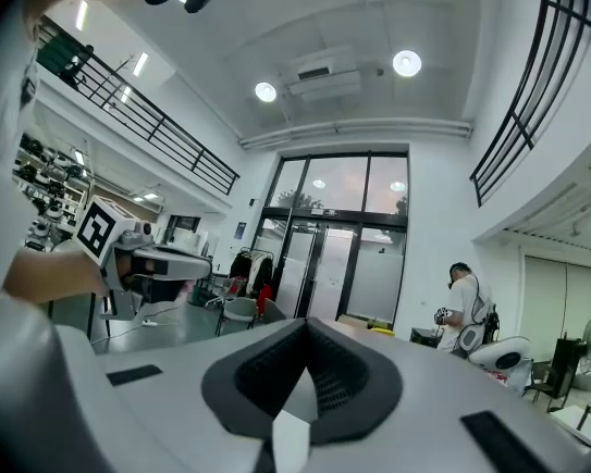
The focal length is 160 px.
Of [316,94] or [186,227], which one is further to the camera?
[186,227]

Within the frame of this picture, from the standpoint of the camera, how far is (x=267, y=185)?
447.9 centimetres

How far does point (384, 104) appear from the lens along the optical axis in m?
3.144

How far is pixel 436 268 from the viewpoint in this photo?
2.124 m

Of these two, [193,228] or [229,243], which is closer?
[229,243]

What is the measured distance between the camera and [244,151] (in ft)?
16.594

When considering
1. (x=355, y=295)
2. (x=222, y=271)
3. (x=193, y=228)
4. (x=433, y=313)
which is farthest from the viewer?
(x=193, y=228)

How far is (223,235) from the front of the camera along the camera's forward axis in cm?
445.7

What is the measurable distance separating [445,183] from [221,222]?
558.7cm

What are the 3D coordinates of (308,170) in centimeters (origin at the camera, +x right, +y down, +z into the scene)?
(34.0, -181.4, 430.2)

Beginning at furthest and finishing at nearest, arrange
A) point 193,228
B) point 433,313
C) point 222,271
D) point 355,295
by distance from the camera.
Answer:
1. point 193,228
2. point 222,271
3. point 355,295
4. point 433,313

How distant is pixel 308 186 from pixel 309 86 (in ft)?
7.892

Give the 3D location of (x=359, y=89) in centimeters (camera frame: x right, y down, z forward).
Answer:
(133.2, -322.3, 271.9)

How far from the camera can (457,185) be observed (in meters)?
2.233

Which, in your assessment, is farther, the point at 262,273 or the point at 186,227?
the point at 186,227

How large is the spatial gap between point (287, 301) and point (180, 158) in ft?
13.913

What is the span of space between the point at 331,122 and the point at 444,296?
4.338 metres

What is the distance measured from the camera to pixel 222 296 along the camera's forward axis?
11.330 ft

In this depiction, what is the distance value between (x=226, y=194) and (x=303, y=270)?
3292mm

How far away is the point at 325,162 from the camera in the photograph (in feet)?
13.570

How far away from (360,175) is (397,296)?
273.8 centimetres

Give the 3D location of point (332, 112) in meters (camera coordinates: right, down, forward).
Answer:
(0.964, -3.436, 3.849)

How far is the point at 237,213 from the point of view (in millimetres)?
4478
